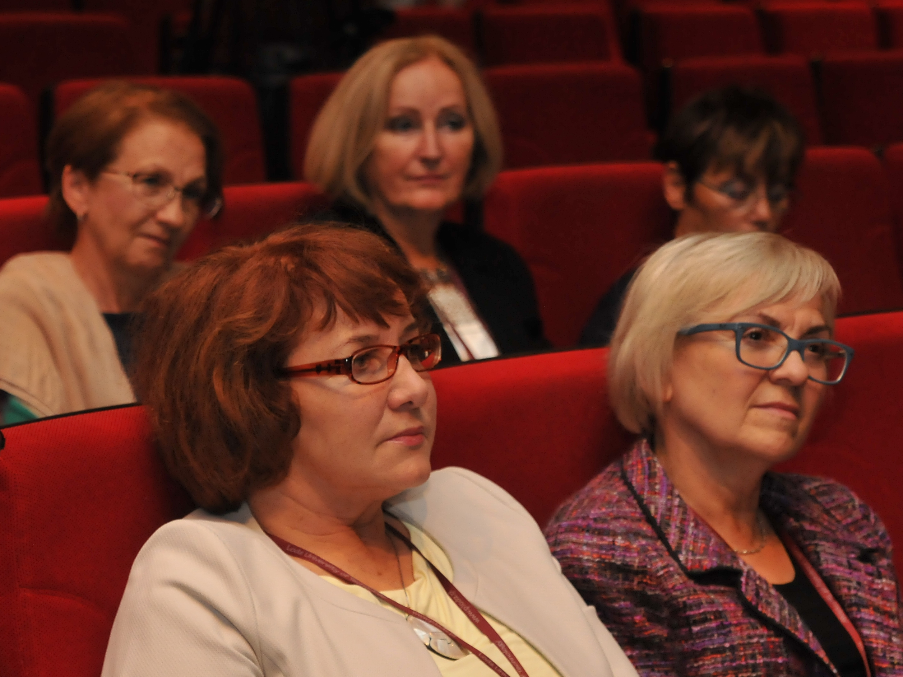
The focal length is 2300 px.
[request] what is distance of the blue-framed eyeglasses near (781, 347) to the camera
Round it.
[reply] Roughly 7ft.
